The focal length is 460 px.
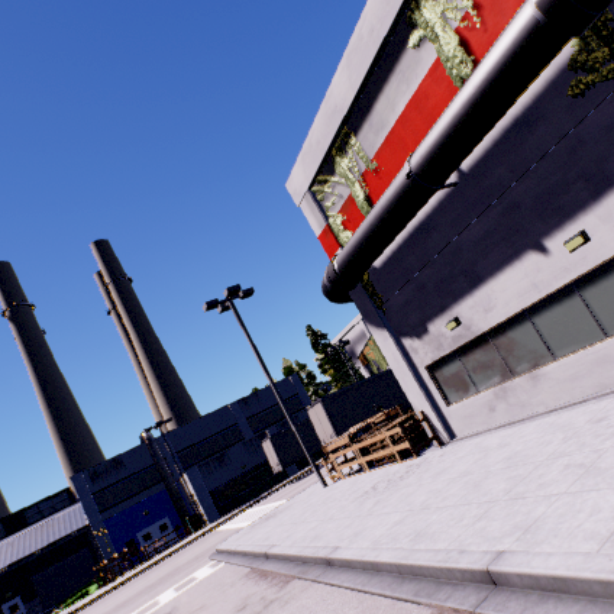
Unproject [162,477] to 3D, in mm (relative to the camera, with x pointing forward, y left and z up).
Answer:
(47345, 13894, -16937)

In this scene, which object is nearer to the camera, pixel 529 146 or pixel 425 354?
pixel 529 146

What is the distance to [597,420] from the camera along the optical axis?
24.8ft

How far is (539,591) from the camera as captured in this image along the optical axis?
4175mm

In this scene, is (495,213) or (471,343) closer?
(495,213)

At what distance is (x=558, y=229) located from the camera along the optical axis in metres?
9.44

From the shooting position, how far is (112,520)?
149 ft

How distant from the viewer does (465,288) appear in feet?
40.0

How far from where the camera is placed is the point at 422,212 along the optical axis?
12728 millimetres

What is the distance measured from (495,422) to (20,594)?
175 feet

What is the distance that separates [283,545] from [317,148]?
12.2m

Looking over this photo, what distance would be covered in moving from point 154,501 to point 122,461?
510 centimetres

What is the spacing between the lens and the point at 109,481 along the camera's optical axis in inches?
1845

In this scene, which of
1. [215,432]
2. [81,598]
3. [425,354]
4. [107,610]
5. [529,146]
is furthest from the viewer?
[215,432]

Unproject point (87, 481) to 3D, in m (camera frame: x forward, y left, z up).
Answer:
(46.35, 20.42, -16.69)

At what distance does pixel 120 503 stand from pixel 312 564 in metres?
42.5

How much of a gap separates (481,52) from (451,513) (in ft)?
30.7

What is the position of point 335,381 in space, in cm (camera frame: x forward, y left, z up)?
(5227, -347, -855)

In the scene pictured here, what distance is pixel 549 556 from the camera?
13.9ft

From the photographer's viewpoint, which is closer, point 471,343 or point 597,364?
point 597,364

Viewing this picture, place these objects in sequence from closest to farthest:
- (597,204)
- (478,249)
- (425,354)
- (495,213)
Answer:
1. (597,204)
2. (495,213)
3. (478,249)
4. (425,354)

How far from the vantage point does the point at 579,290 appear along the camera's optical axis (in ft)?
31.3

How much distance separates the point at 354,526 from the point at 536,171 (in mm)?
8801
